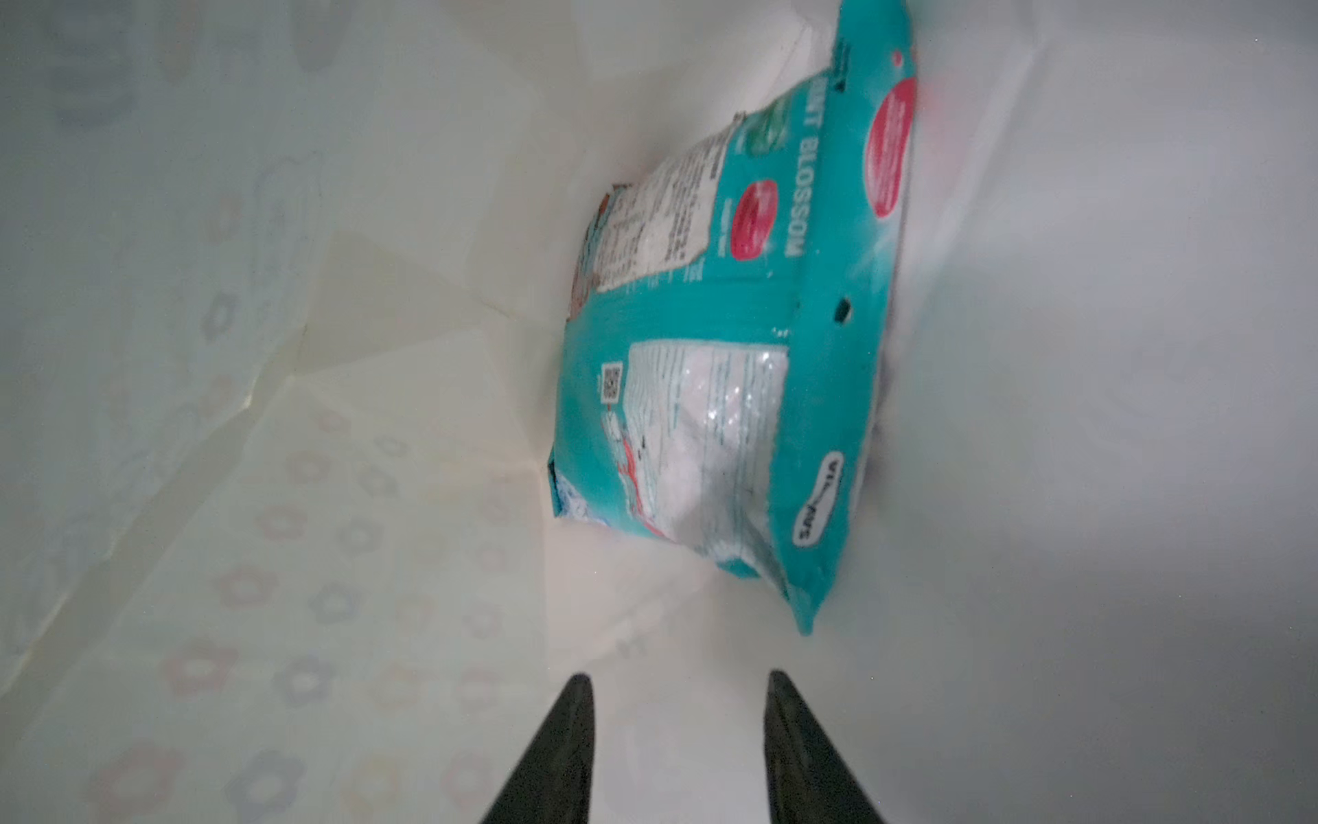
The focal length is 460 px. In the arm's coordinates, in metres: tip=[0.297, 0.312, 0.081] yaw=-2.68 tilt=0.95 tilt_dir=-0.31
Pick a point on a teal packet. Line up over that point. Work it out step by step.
Teal packet: pixel (738, 259)
Where the gripper would land: (819, 629)
Gap right in the image ~ 0.005 m (measured parallel to the ground, though from here the point appears left of the landing spot)
Gap up in the image ~ 0.093 m
Image right, in the arm's axes = (cos(yaw), sin(yaw)) = (cos(-2.68), sin(-2.68)) = (-0.895, -0.445)
Image up, in the arm's axes = (-sin(yaw), cos(yaw)) = (0.445, -0.895)
Move = gap right * image right + gap up * image up = 0.005 * (-0.895, -0.445) + 0.093 * (0.445, -0.895) = (0.037, -0.085) m
Goal = tip + move = (0.297, 0.312) + (0.037, -0.085) = (0.334, 0.227) m
Length of the move = sqrt(0.037**2 + (-0.085)**2) = 0.093 m
Lined up before moving (within 0.02 m)? 0.093 >= 0.02, so no
